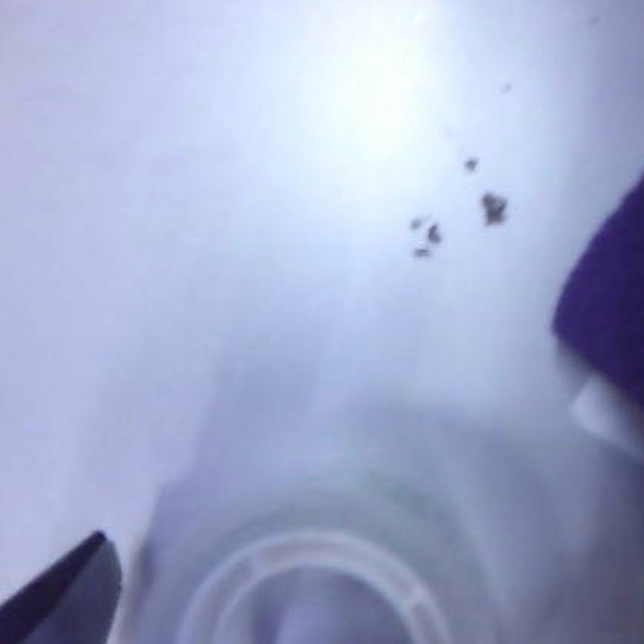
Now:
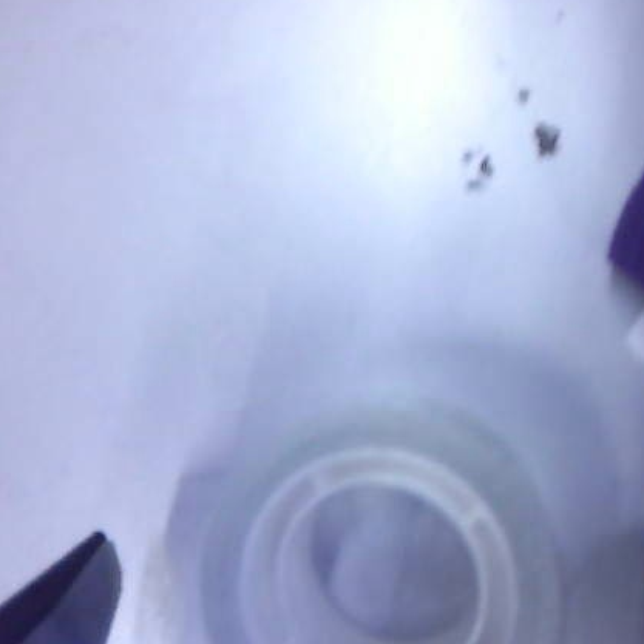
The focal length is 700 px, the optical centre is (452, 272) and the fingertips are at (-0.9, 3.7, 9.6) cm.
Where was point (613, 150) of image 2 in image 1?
[557, 223]
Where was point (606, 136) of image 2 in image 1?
[551, 207]
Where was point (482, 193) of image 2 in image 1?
[430, 260]
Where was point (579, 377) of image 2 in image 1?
[524, 447]
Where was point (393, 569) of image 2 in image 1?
[333, 639]
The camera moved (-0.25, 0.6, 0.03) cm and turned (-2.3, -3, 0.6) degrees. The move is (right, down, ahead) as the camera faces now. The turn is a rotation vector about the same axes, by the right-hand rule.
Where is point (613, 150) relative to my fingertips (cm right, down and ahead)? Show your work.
In image 1: (557, 223)
Lens distortion: small
Corrected for the turn = (557, 223) rotated by (2.3, 3, -0.6) degrees = (595, 193)
Parallax in y = 193 − 150 = 43 px
Pixels from centre = 193 − 272 = -79 px
Depth = (focal length × move down − pixels from centre × move ahead) ÷ parallax = (700 × 0.6 − (-79) × 0.03) ÷ 43 = (420 − (-2.37)) ÷ 43 = 422.37 ÷ 43 = 9.8 cm
Right of the camera = (x − centre x) × depth ÷ focal length = (613 − 452) × 9.8 ÷ 700 = 2.3 cm
Down from the camera = (y − centre y) × depth ÷ focal length = (150 − 272) × 9.8 ÷ 700 = -1.7 cm
From the fingertips = (right, down, depth) − fingertips = (2.3, -1.7, 9.8) − (-0.9, 3.7, 9.6) = (3.2, -5.4, 0.2) cm
Would the fingertips close on that exact spot? no
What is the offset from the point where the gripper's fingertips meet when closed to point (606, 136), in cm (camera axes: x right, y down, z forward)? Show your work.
In image 1: (551, 207)
Lens distortion: small
Corrected for the turn = (551, 207) rotated by (2.3, 3, -0.6) degrees = (588, 177)
Parallax in y = 177 − 136 = 41 px
Pixels from centre = 177 − 272 = -95 px
Depth = (focal length × move down − pixels from centre × move ahead) ÷ parallax = (700 × 0.6 − (-95) × 0.03) ÷ 41 = (420 − (-2.85)) ÷ 41 = 422.85 ÷ 41 = 10.3 cm
Right of the camera = (x − centre x) × depth ÷ focal length = (606 − 452) × 10.3 ÷ 700 = 2.3 cm
Down from the camera = (y − centre y) × depth ÷ focal length = (136 − 272) × 10.3 ÷ 700 = -2.0 cm
From the fingertips = (right, down, depth) − fingertips = (2.3, -2.0, 10.3) − (-0.9, 3.7, 9.6) = (3.2, -5.7, 0.7) cm
Would the fingertips close on that exact spot? no
